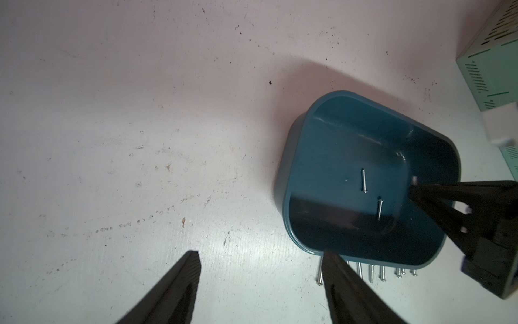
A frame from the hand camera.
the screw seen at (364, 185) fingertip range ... 24.1 centimetres.
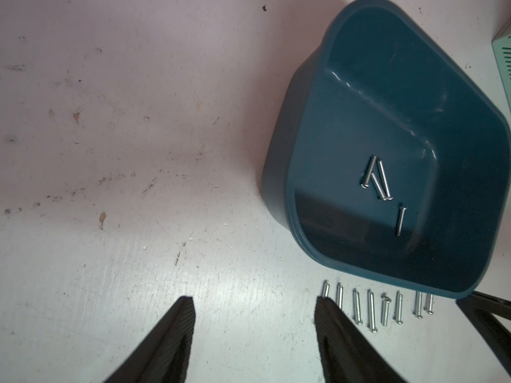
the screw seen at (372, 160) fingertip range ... 19.4 centimetres.
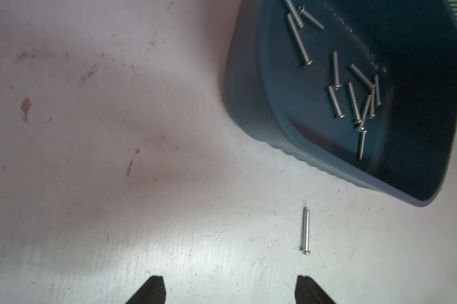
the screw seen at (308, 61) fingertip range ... 18.4 centimetres.
